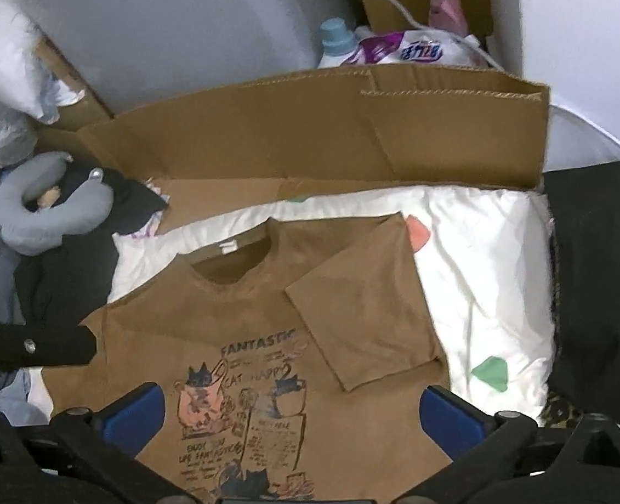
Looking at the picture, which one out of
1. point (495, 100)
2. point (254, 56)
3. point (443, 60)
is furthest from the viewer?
point (254, 56)

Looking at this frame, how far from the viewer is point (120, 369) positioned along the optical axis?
25.02 inches

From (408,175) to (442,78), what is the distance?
194mm

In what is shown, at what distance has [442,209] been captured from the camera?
1.909ft

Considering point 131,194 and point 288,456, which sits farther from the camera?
point 131,194

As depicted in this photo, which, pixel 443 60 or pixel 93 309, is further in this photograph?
pixel 93 309

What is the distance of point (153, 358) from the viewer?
0.63 meters

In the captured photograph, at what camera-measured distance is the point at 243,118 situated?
655 mm

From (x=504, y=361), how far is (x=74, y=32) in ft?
2.92

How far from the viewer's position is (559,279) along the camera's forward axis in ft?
1.27

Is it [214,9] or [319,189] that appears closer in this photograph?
[214,9]

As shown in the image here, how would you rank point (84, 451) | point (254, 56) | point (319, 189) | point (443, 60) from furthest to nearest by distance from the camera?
point (319, 189)
point (254, 56)
point (443, 60)
point (84, 451)

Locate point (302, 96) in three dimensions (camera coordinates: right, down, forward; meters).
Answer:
(-0.009, -0.229, 0.573)

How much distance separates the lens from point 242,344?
1.919 feet

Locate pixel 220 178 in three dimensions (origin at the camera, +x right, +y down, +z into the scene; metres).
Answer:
(-0.186, -0.157, 0.839)

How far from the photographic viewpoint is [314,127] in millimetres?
623

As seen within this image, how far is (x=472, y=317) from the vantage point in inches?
19.26

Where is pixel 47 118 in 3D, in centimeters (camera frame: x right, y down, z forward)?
(-52.7, -28.8, 68.0)

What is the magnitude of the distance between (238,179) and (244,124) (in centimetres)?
17.0

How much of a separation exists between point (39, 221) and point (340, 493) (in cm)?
72.3

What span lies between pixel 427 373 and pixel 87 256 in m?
0.62

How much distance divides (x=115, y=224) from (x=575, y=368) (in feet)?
2.71

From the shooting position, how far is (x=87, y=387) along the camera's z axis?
0.63m
